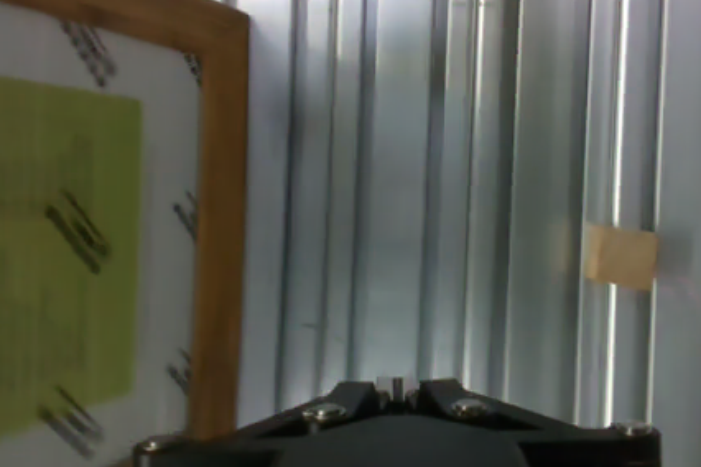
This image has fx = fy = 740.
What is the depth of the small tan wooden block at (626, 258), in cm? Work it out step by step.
True size ≈ 3.6 cm
Edge pixels: (586, 253), (656, 262)
Size in pixels = √((656 - 586)² + (262 - 253)²) = 71 px
Depth = focal length · true size / size in pixels = 740 · 3.6 / 71 = 37.5 cm
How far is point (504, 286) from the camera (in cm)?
41.8
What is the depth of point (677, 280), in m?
0.414
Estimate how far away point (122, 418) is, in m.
0.352
